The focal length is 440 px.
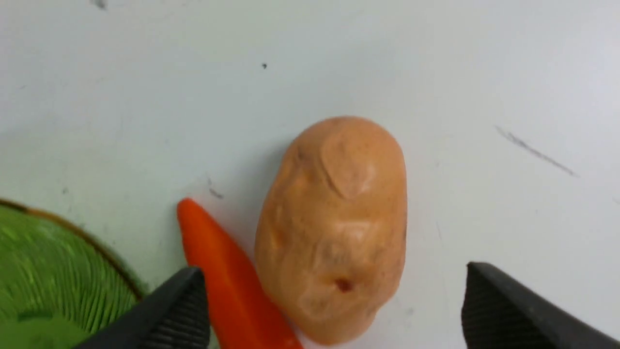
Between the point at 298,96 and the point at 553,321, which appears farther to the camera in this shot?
the point at 298,96

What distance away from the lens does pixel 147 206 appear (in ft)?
0.609

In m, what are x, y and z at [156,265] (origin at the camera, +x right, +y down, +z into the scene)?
(-0.067, 0.034, 0.183)

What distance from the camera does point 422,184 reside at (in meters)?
0.158

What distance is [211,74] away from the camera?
0.173 meters

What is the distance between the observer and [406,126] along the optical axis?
157mm

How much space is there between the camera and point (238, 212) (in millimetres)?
174

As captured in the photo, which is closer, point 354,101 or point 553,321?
point 553,321

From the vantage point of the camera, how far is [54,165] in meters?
0.195

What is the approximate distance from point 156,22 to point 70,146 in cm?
6.7

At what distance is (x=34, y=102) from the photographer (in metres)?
0.192

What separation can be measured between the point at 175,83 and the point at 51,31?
5.9cm

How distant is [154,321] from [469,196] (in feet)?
0.366

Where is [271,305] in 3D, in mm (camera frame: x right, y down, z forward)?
(-18, 48, 170)

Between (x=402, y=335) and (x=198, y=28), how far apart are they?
0.141 metres

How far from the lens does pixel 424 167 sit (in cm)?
15.7
